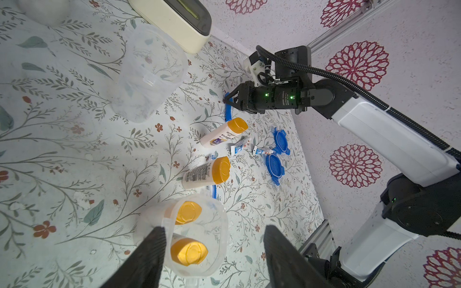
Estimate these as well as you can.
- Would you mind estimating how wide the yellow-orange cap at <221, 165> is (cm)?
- 2.9 cm
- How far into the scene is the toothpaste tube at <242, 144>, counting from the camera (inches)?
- 17.9 in
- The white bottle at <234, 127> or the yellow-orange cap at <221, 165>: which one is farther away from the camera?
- the white bottle
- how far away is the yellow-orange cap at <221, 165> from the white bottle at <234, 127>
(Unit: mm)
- 90 mm
